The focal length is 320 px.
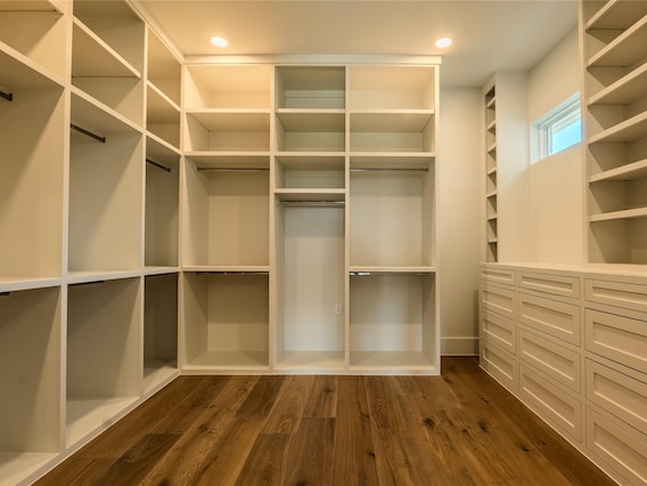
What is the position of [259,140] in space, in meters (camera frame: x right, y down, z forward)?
(-0.60, -0.97, 3.09)

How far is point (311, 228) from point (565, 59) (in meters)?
2.40

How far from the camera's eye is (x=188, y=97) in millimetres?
2735

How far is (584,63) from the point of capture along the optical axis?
6.12 ft

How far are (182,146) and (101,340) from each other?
154cm

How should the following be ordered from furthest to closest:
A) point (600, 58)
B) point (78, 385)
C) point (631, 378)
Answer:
point (78, 385)
point (600, 58)
point (631, 378)

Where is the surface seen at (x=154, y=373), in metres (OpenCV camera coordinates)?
(-1.32, 1.02, 2.59)

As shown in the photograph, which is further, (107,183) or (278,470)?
(107,183)

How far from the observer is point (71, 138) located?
6.92 feet

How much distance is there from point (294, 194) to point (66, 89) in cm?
153

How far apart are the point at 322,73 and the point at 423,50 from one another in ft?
2.71

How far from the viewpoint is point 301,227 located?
3.07 m

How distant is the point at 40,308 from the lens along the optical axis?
1.54 meters

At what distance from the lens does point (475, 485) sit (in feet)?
4.40

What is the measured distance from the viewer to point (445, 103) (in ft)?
10.2

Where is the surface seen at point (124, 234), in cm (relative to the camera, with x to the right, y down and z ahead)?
(-128, -6, 215)

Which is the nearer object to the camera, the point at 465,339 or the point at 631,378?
the point at 631,378

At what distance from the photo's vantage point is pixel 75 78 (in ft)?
7.17

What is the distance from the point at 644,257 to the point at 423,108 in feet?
6.51

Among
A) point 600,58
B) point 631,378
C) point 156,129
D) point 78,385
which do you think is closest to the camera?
point 631,378

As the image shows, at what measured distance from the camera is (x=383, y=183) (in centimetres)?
305

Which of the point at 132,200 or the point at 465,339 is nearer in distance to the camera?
the point at 132,200

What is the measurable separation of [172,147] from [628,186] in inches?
121
